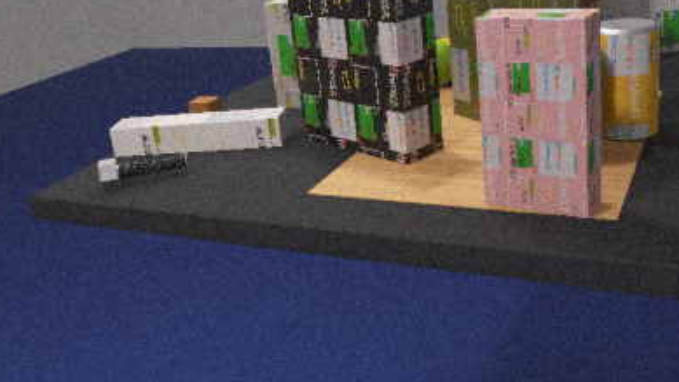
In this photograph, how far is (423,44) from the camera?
82.3 centimetres

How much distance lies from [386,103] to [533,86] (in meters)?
0.212

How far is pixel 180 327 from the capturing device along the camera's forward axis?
2.395m

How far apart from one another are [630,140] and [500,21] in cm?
26.4

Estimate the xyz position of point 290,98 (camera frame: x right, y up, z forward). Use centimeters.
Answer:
(-6.9, 13.1, 110.7)

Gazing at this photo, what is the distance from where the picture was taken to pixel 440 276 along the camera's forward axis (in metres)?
2.502

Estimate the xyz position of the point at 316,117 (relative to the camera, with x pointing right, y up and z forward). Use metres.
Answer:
(-0.027, 0.088, 0.938)

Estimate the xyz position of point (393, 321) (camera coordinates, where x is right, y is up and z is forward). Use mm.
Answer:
(155, -373, 2289)

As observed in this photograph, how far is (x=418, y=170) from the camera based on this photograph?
831 mm

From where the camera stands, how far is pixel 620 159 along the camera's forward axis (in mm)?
795

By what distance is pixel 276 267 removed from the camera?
2.682 metres

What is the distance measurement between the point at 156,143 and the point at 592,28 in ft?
1.825

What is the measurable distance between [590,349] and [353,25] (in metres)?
1.496

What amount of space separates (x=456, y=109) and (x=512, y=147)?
0.302 metres

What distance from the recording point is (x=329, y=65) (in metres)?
0.889

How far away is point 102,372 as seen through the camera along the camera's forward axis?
221.8cm

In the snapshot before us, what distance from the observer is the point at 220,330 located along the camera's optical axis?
2.351m
